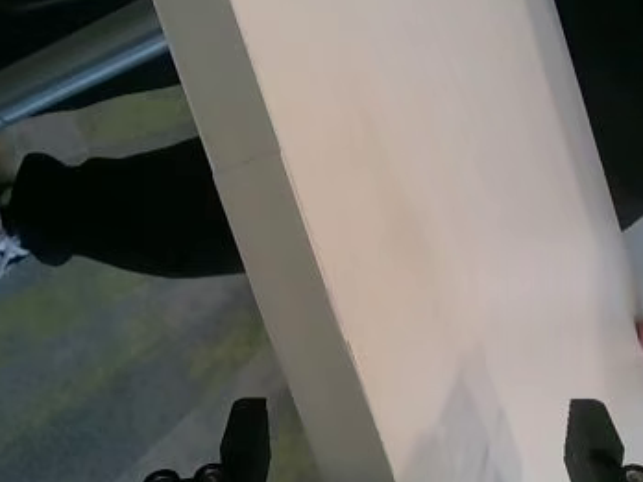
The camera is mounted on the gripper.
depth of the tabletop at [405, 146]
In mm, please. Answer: 177
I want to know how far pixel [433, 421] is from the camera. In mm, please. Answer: 166
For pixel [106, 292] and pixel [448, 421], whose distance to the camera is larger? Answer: pixel [106, 292]
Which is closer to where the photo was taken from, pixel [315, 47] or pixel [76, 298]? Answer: pixel [315, 47]
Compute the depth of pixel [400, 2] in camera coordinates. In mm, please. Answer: 189
